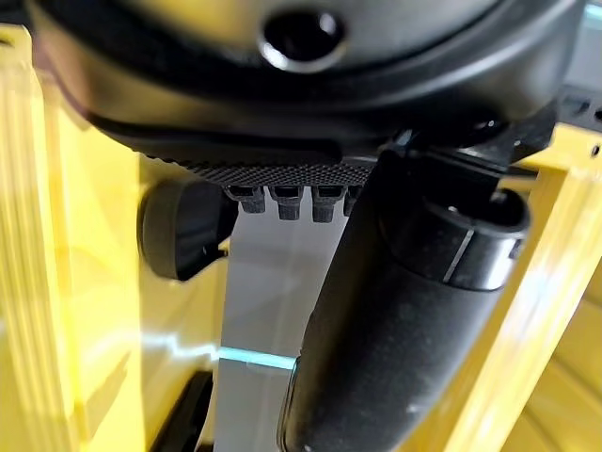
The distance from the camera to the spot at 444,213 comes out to 53 mm.
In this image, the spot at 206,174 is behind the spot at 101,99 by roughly 21 mm.
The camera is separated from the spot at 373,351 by 73 mm.
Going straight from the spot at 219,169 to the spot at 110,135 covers 30 mm.
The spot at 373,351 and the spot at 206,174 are 74 mm apart.
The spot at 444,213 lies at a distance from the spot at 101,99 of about 87 mm.
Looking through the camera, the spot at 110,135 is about 76 mm away.
